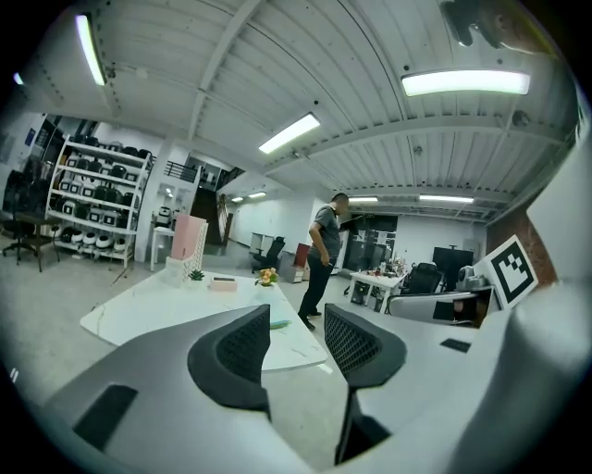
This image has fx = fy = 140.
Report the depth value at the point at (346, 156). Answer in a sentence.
The depth is 2.53 meters.
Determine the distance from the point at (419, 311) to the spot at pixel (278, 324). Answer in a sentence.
It comes to 0.42 meters.
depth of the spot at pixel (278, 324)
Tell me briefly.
Maybe 0.43 meters.
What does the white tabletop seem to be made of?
Marble or a marble-look material
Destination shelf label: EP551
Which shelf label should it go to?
EP551
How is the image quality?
The view is a wide fisheye with dark corners, and distant details look soft.
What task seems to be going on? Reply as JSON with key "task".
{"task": "unclear; the gripper is open near a white table and holds nothing"}
